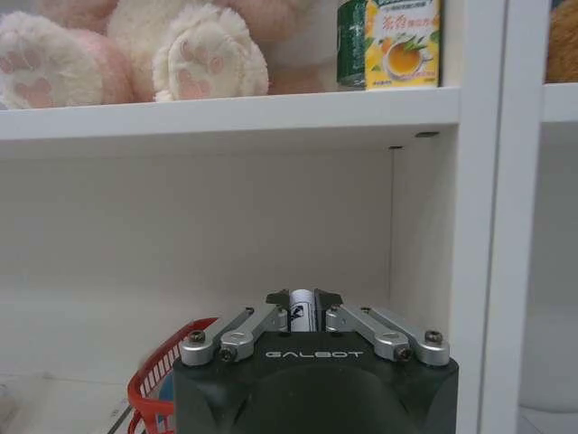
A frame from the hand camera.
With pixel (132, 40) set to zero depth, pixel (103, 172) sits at 18.5 centimetres.
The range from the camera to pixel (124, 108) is 20.0 centimetres.
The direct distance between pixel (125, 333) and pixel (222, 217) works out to 22.6 centimetres.
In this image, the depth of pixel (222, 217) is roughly 45.4 centimetres.
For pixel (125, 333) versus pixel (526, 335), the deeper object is pixel (125, 333).
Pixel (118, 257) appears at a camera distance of 48.5 centimetres.
